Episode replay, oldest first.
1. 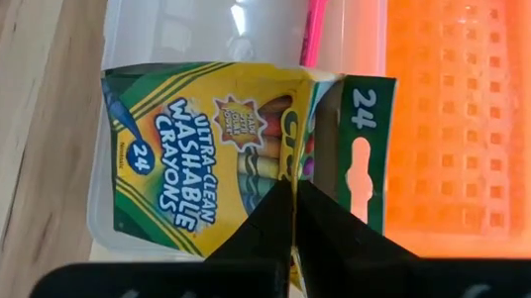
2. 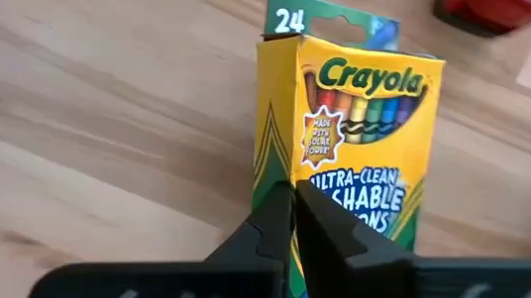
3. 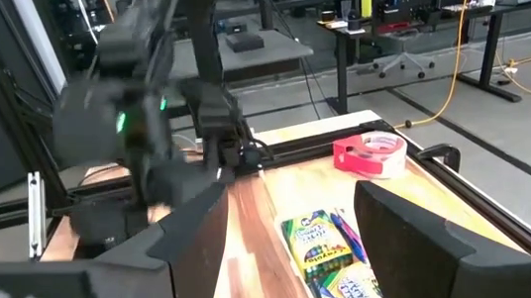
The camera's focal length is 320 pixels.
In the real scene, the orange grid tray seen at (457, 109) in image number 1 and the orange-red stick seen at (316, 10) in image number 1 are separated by 106 mm, point to point.
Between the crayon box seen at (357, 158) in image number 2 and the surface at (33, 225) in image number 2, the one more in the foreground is the crayon box seen at (357, 158) in image number 2.
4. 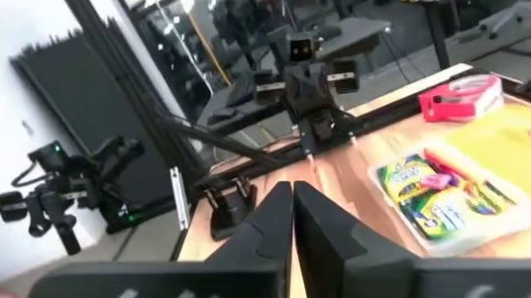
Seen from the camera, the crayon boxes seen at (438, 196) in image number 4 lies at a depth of 438 mm.
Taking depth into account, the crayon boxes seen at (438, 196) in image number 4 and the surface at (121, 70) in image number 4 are 655 mm apart.
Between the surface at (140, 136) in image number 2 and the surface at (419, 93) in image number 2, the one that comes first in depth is the surface at (419, 93) in image number 2.
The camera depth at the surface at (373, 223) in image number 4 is 493 mm.
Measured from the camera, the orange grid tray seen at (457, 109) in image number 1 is 197 mm away.
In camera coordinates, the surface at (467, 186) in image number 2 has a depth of 166 mm.
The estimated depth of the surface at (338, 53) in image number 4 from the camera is 1043 mm.
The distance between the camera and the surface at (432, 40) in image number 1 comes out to 199 mm.
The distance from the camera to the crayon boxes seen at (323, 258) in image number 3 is 441 mm.
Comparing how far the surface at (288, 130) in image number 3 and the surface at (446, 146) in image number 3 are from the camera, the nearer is the surface at (446, 146) in image number 3.
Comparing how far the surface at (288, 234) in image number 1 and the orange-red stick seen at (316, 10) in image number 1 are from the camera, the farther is the orange-red stick seen at (316, 10) in image number 1.
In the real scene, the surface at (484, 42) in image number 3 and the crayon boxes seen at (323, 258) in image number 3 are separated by 4327 mm, point to point.
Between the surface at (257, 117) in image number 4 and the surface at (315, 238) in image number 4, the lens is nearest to the surface at (315, 238) in image number 4.
